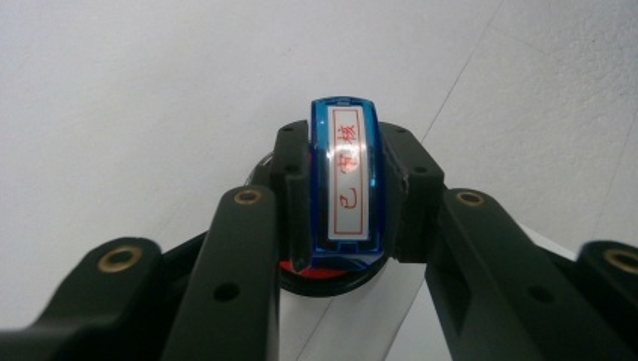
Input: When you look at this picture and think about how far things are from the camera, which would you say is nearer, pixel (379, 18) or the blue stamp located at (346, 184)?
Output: blue stamp located at (346, 184)
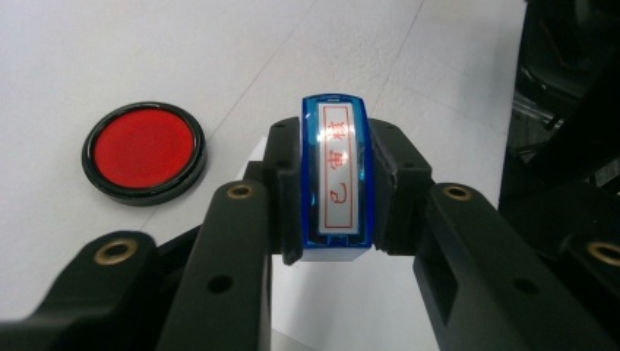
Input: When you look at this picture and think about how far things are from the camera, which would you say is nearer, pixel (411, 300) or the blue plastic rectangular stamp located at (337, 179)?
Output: blue plastic rectangular stamp located at (337, 179)
